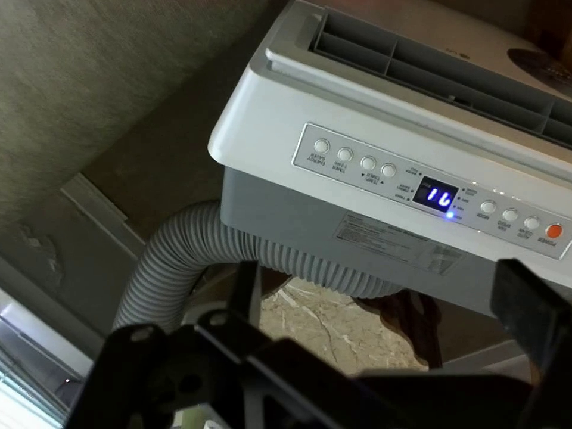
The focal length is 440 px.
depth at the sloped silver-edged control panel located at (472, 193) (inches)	17.8
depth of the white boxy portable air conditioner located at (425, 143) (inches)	17.2
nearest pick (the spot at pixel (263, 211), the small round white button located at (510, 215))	small round white button located at (510, 215)
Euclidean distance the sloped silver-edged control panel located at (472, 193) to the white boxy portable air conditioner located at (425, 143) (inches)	3.0
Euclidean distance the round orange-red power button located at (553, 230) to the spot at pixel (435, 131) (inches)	6.6
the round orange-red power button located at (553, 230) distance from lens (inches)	18.1
